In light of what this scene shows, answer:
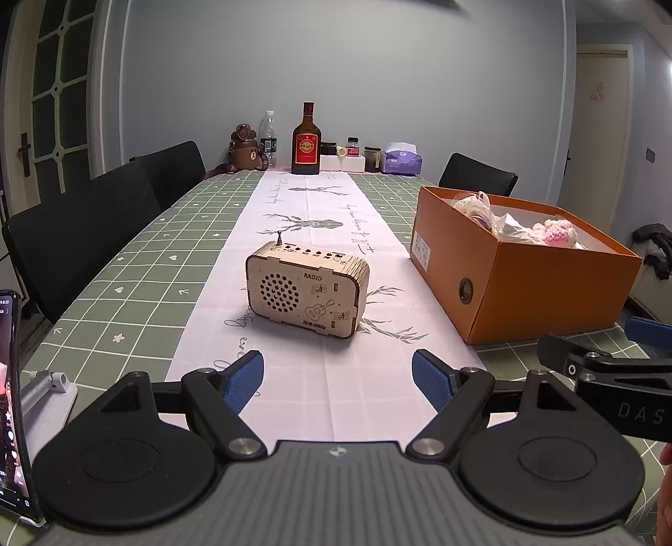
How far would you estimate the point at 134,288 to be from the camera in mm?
350

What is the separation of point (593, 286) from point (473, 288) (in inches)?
6.98

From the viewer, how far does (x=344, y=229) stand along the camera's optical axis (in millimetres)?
577

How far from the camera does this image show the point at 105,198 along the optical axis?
17.82 inches

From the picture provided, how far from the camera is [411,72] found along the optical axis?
102.9 centimetres

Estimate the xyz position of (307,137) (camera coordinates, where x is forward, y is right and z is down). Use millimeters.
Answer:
(968, -98, -475)

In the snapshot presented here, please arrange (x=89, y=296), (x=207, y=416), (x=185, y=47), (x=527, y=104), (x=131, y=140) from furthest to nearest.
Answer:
(x=527, y=104)
(x=131, y=140)
(x=185, y=47)
(x=89, y=296)
(x=207, y=416)

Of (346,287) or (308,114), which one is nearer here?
(346,287)

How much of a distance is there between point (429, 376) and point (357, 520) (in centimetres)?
8.7

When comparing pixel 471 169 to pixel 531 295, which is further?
pixel 471 169

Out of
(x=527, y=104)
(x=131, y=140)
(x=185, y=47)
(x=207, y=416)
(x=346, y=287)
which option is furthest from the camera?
(x=527, y=104)

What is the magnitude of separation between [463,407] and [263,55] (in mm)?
1266

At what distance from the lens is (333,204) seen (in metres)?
0.714

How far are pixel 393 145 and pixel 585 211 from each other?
6.856ft

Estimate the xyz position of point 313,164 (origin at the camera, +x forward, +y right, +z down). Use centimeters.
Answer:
(101.8, -7.7, -39.4)

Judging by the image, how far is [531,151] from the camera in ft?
4.051

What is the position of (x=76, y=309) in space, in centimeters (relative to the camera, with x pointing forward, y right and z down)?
(29.5, -33.0, 3.7)

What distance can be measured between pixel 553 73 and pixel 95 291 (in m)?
1.894

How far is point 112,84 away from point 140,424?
146.0 centimetres

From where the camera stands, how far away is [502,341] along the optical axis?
30.8cm

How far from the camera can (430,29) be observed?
93.1 cm

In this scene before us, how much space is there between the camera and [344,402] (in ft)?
0.777
